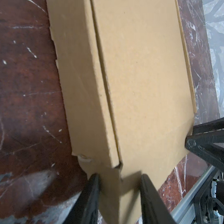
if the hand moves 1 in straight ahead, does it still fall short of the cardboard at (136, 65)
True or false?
true
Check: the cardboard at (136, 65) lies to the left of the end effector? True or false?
false
